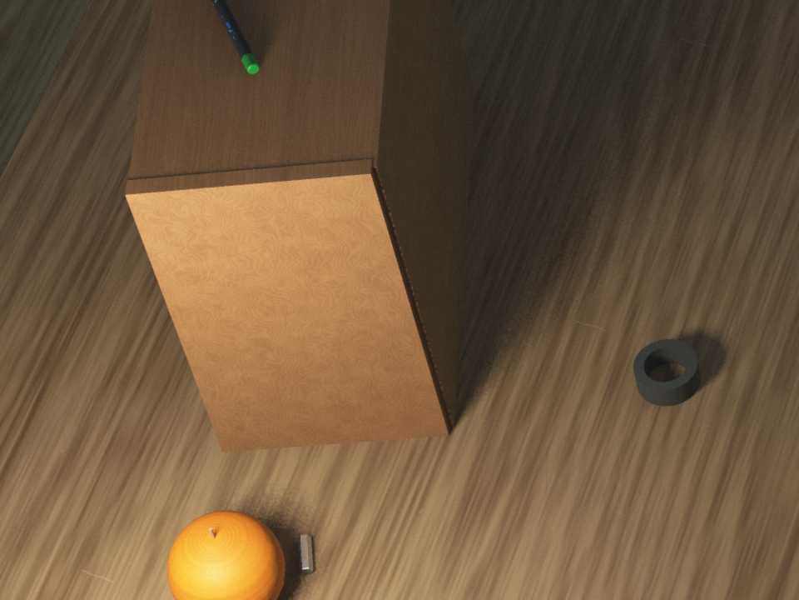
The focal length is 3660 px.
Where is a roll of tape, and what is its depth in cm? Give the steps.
Position in the image: (670, 388)
Edge pixels: (659, 340), (674, 404)
Span in pixels = sqrt((674 - 659)**2 + (404 - 340)**2) = 66 px
Physical span ~ 5.1 cm
Distance from the camera = focal length * physical span / span in pixels = 3660 * 5.1 / 66 = 282.8 cm
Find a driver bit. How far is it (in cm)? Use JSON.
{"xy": [305, 554], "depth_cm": 263.6}
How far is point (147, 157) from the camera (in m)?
2.520
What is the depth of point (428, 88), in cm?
269.8
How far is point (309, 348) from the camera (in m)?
2.620
